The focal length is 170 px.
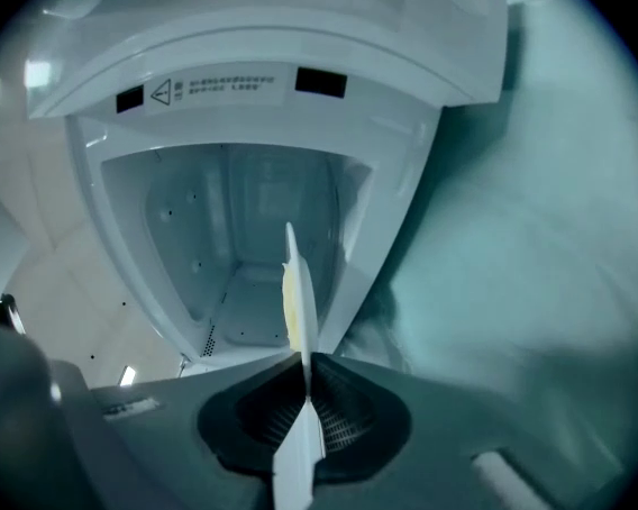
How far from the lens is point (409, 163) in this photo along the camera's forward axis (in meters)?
0.07

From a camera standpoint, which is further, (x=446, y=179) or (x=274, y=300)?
(x=274, y=300)

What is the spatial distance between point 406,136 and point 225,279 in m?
0.38

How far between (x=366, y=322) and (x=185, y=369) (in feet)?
0.89

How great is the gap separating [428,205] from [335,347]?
0.575 feet

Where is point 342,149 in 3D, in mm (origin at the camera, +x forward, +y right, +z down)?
(71, 11, -48)

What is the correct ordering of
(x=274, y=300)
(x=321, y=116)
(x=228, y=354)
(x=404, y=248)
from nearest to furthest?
(x=321, y=116) → (x=404, y=248) → (x=228, y=354) → (x=274, y=300)

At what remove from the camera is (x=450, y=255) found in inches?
3.05

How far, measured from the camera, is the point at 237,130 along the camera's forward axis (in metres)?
0.06

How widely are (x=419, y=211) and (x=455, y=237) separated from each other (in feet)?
0.11

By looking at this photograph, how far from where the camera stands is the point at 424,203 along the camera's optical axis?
9.9 cm

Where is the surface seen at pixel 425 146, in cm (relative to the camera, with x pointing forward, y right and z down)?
(7.0, 5.3, -5.4)

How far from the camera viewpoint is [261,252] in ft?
1.25

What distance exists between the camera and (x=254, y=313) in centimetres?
30.4

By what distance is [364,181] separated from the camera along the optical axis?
87 millimetres

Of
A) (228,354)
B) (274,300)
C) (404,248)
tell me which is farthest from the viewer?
(274,300)

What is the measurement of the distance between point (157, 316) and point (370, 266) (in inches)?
8.38

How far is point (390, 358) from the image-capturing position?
10.9 cm

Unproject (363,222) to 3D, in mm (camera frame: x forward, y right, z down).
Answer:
(95, 25, -18)

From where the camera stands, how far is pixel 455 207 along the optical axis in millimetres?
76

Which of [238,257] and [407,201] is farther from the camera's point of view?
[238,257]

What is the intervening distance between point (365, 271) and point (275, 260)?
308mm
